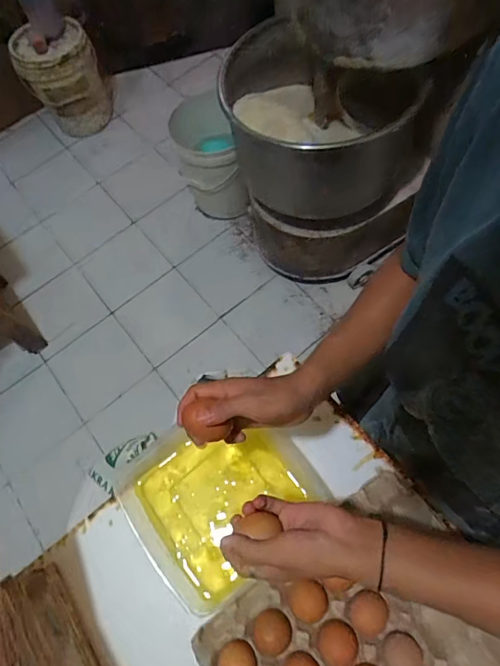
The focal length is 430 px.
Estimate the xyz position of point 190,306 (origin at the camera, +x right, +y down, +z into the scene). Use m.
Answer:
(-0.221, -0.097, 1.578)

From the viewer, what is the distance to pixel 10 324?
58.89 inches

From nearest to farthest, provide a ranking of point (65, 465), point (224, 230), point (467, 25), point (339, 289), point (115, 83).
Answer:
point (467, 25) → point (65, 465) → point (339, 289) → point (224, 230) → point (115, 83)

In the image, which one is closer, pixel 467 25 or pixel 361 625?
pixel 361 625

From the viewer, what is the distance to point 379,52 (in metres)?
0.849

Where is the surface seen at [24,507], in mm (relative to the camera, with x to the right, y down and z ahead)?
(-704, 545, 1332)

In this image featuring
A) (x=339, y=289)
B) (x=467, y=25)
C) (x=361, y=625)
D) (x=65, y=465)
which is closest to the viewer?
(x=361, y=625)

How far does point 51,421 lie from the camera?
57.11 inches

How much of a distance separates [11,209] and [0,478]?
109.2 centimetres

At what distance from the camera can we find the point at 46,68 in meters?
1.646

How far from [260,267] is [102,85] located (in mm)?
1060

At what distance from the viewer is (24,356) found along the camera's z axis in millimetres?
1556

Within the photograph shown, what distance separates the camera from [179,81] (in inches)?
75.89

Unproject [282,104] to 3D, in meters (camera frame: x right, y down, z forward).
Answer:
(0.086, -0.612, 1.141)

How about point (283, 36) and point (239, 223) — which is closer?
point (283, 36)

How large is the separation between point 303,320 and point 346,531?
1.205 metres

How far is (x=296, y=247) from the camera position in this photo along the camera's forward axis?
1373 millimetres

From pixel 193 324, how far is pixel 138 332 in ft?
0.660

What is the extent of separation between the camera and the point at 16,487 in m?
1.363

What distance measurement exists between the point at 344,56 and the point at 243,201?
33.79 inches

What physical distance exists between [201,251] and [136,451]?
83.4 centimetres

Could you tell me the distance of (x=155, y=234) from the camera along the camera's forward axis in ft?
5.745

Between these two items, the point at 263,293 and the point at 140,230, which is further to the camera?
the point at 140,230
